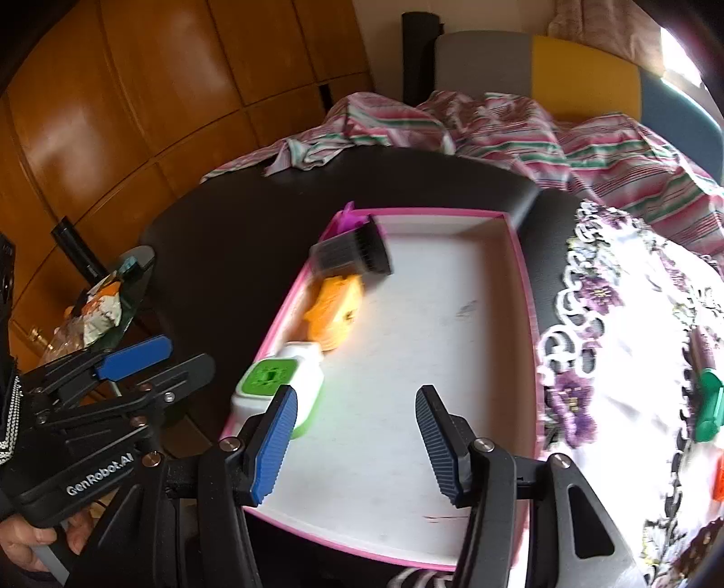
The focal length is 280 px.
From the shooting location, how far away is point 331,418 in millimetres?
186

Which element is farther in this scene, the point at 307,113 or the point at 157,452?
the point at 307,113

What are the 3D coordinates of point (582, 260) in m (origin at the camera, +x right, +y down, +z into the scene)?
(0.249, -0.061, 0.226)

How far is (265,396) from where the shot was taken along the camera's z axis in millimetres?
151

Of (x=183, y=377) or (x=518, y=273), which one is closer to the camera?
(x=183, y=377)

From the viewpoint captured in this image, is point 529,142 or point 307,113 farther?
point 307,113

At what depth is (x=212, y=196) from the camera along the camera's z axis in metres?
0.583

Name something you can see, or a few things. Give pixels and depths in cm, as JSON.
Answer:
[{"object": "tray", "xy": [521, 289], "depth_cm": 18.8}]

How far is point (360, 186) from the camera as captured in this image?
41.4cm

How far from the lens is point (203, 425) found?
0.207m

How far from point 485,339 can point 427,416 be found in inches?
5.04

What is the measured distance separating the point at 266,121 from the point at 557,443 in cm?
121.1

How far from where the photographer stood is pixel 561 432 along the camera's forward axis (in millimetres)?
140

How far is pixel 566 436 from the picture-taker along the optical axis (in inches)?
5.39

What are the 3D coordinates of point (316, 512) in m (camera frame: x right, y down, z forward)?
(-0.025, 0.125, 0.145)

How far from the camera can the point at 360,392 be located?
0.194 m

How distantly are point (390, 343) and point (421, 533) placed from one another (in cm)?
14.1

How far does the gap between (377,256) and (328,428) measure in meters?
0.140
